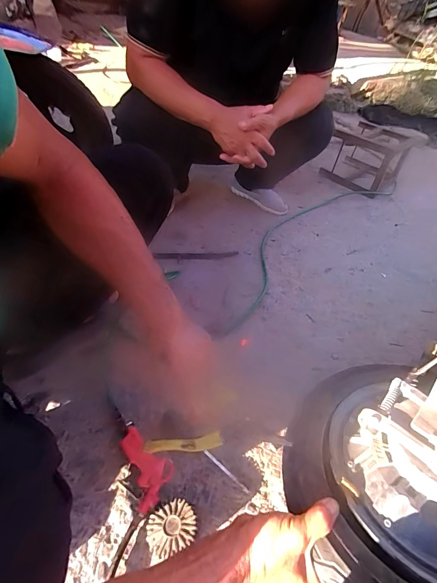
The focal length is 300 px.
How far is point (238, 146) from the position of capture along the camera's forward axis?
0.723m

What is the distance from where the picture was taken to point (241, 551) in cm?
31.8

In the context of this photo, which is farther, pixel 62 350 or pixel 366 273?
pixel 366 273

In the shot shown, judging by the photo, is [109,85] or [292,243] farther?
[109,85]

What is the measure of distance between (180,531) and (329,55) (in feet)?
3.500

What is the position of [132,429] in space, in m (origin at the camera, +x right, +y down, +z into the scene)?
(-0.153, 0.248, 0.566)

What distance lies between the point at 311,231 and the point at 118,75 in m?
1.485

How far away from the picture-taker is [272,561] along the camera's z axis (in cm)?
31.7

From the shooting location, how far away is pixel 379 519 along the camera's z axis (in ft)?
1.103

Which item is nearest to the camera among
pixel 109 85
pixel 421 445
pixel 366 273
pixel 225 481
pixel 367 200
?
pixel 421 445

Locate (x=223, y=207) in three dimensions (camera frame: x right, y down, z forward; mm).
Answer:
(21, -328, 1167)

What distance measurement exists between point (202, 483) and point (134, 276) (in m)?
0.382

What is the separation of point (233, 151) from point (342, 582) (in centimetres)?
77.2

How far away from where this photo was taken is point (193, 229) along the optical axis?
105.3 centimetres

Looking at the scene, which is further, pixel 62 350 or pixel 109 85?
pixel 109 85

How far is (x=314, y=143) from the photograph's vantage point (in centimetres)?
87.1

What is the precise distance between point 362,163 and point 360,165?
0.072ft

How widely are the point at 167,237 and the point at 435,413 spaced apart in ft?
2.862

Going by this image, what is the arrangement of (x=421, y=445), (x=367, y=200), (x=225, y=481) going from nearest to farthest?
1. (x=421, y=445)
2. (x=225, y=481)
3. (x=367, y=200)

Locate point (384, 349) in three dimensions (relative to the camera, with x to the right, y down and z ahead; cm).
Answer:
(41.4, 14.4, 73.7)

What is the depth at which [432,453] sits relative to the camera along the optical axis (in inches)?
13.07

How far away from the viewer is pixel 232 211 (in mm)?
1165

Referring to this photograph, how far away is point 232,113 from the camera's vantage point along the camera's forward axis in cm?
70.4
